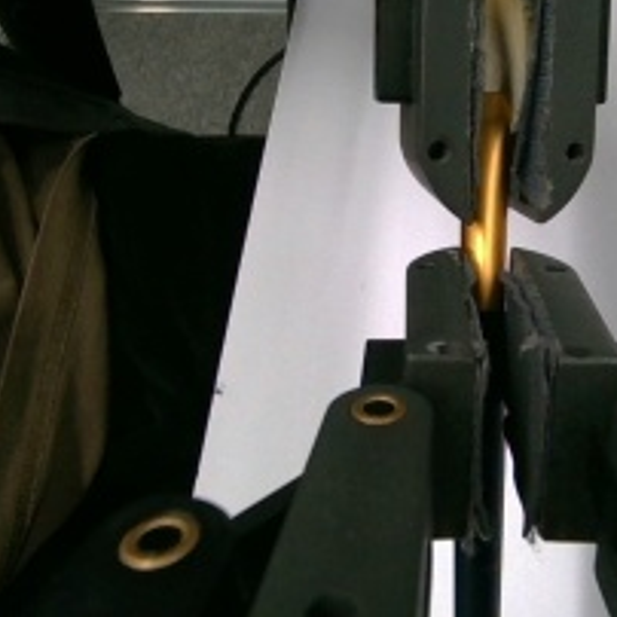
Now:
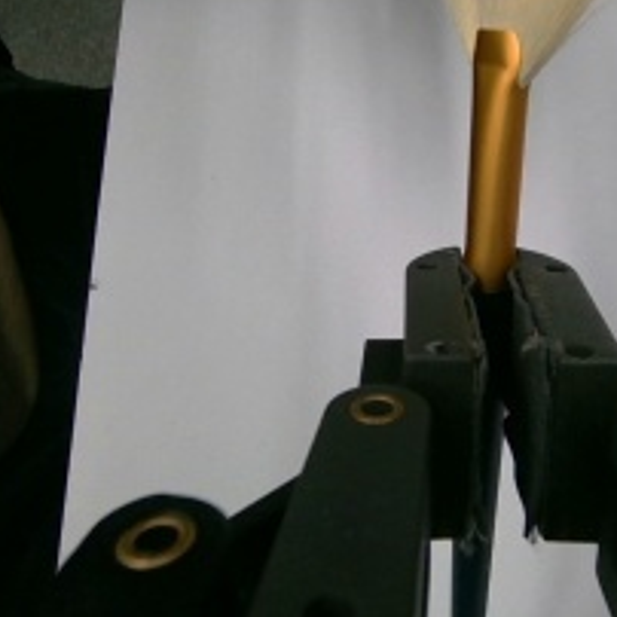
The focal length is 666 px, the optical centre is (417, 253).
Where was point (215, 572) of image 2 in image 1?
on the gripper
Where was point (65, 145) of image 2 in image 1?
[170, 196]
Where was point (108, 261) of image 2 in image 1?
[229, 357]
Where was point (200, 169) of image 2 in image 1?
[341, 267]
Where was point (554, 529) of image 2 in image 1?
on the gripper
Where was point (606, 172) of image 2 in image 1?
out of view
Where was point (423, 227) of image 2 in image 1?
hidden
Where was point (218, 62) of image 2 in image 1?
[372, 149]
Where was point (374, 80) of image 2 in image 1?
hidden
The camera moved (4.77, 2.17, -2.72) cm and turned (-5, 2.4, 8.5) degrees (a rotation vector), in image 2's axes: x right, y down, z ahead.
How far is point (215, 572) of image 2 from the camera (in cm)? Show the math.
In image 1: it moves with the camera, so can't triangulate
Estimated depth ≈ 5.2 cm
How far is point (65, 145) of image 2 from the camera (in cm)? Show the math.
In image 1: (170, 196)
Lens distortion: small
With the camera's turn undone = (170, 196) rotated by (5, -2.4, -8.5) degrees = (125, 176)
Shift in x = 125 - 65 = 60 px
Pixels from centre = 125 - 417 = -292 px
Depth = (focal length × move right - pixels from centre × move ahead) / shift = (666 × 4.77 - (-292) × (-2.72)) / 60 = (3176.82 - 794.24) / 60 = 2382.58 / 60 = 39.7 cm
